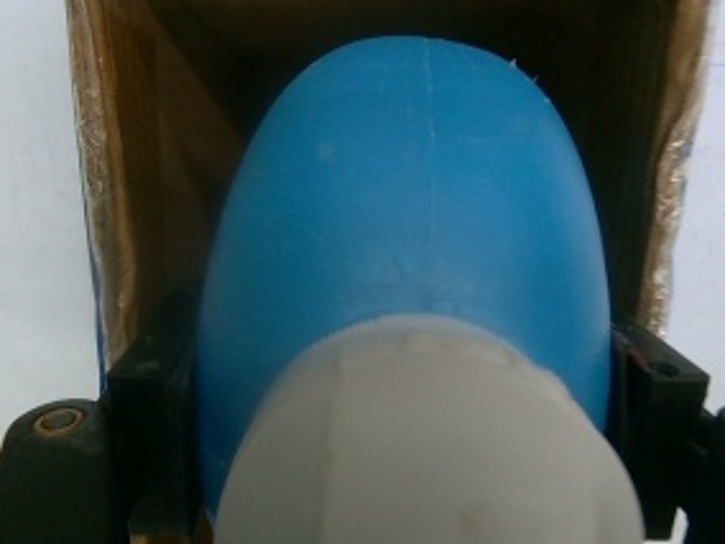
farther from camera (the cardboard box at (154, 164) vs pixel (491, 144)): The cardboard box at (154, 164)
white cap visible: Yes
pixel of the blue bottle: (409, 213)
distance camera to pixel (139, 348): 7.7 centimetres
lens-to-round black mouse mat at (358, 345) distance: Not in this picture
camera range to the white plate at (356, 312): No white plate visible
